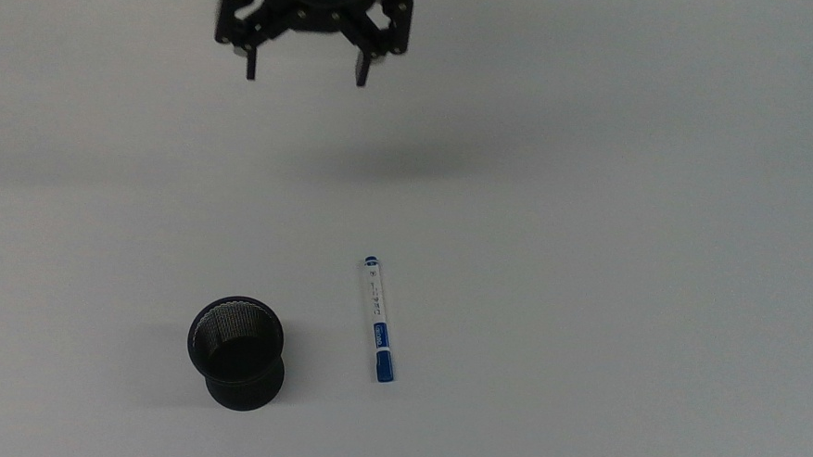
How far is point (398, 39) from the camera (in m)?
0.649
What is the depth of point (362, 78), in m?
0.690
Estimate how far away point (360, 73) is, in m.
0.693
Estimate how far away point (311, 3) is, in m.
0.577
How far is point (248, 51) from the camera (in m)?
0.653
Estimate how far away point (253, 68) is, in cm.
67.2
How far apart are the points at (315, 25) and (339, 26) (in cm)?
2.1
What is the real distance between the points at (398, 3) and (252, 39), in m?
0.116
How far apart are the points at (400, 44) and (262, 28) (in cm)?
10.9
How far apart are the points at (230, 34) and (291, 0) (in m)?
0.059
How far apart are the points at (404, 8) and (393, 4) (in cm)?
1.3
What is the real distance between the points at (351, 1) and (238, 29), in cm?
10.7
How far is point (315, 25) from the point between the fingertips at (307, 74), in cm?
7.2
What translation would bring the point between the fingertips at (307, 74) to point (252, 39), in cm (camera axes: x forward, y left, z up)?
-5.9, 3.9, 1.2
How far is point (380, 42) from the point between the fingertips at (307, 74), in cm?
7.4
